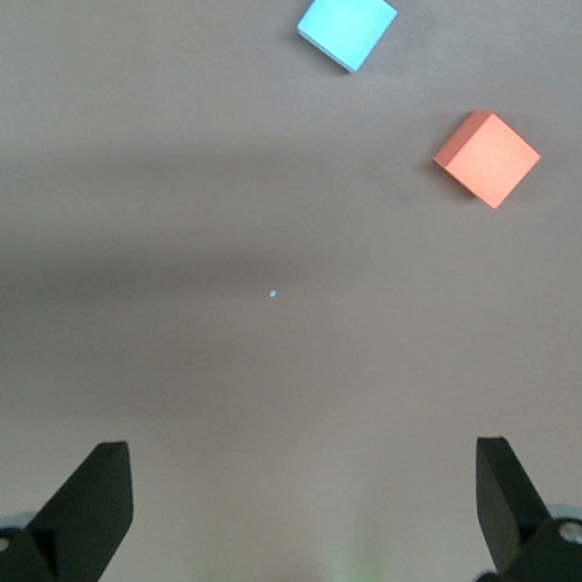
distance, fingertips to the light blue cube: 39.8 cm
